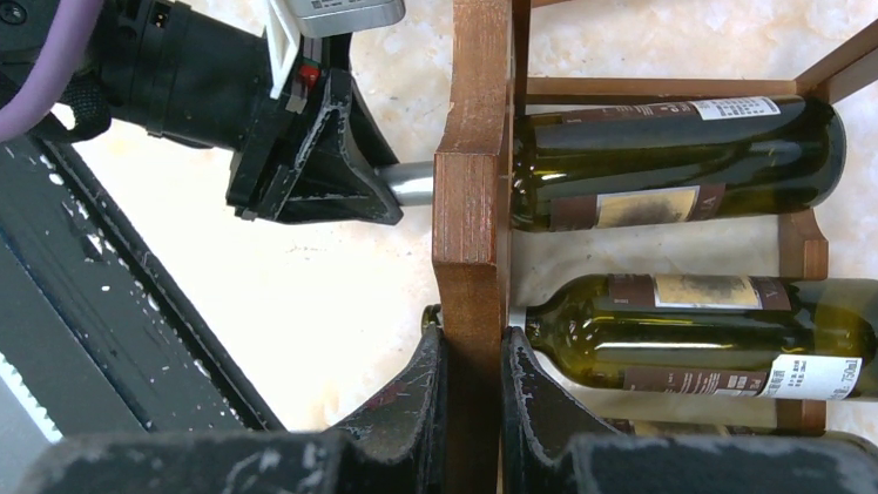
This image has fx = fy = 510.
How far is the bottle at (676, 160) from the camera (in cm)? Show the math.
Physical size ≈ 6.9 cm
Edge pixels: (672, 102), (681, 220)
Apparent size = √((681 − 672)² + (220 − 102)²) = 118 px
Depth = focal length × physical size / apparent size = 510 × 6.9 / 118 = 29.8 cm
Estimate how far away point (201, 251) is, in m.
0.388
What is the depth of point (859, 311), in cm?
28.1
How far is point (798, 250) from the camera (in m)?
0.350
